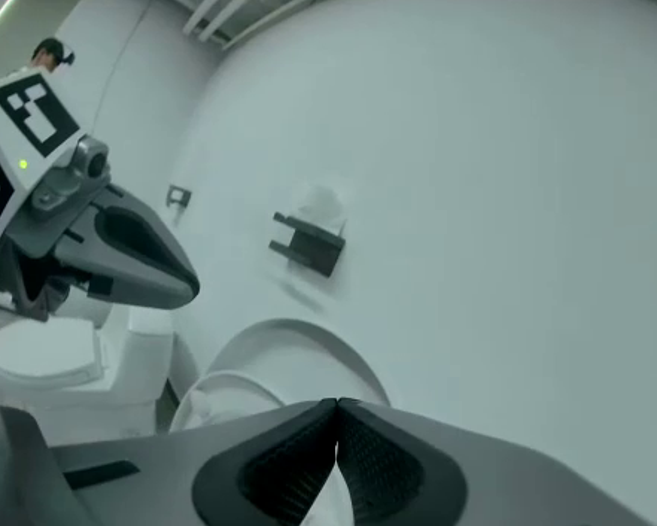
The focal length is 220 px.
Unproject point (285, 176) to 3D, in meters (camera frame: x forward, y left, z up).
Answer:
(0.738, 0.146, 0.293)

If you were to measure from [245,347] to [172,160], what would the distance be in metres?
2.296

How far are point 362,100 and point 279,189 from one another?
389 millimetres

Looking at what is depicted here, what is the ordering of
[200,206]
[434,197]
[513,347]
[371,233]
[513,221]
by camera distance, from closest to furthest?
[513,347]
[513,221]
[434,197]
[371,233]
[200,206]

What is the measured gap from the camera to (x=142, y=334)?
0.631m

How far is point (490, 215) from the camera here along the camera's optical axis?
14.66 inches

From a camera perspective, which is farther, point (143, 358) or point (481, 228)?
point (143, 358)

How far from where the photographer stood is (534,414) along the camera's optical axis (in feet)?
0.829

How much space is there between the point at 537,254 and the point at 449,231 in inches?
6.78

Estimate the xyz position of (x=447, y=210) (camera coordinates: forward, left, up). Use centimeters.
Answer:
(42.3, -24.2, 11.1)

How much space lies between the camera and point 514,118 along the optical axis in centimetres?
36.4

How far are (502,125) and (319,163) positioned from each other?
1.609 ft

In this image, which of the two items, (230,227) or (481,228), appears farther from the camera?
(230,227)

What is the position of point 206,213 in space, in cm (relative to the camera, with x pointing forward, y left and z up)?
(105.1, 60.9, 25.2)

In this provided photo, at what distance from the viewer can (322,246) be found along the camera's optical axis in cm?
53.4

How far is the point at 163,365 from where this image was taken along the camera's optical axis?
717 millimetres

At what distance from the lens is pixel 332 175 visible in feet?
2.024

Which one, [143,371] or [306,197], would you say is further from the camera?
[143,371]

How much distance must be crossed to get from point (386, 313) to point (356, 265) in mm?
131

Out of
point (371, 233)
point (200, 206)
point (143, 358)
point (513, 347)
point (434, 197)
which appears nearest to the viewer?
point (513, 347)

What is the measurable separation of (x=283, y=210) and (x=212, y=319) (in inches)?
20.90

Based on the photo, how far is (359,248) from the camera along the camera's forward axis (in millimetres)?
523

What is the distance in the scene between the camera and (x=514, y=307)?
1.050 ft
